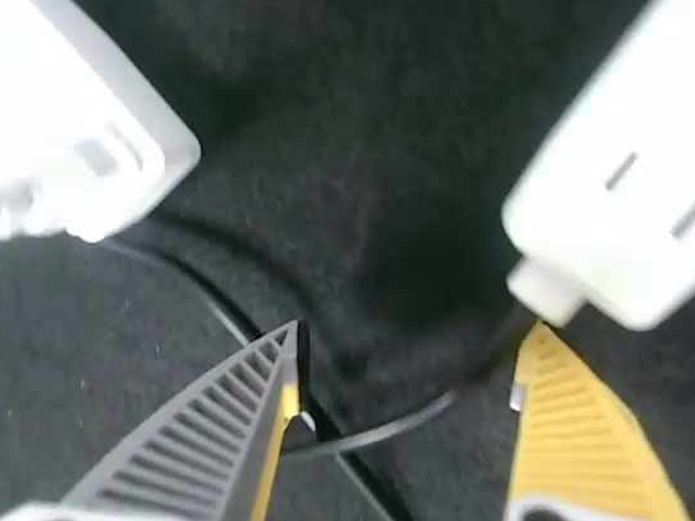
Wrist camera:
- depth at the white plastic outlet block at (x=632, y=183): 0.090 m
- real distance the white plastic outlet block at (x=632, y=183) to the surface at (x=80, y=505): 0.092 m
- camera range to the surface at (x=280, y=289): 0.135 m
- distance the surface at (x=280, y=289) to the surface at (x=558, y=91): 0.072 m
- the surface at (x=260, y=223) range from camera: 0.132 m
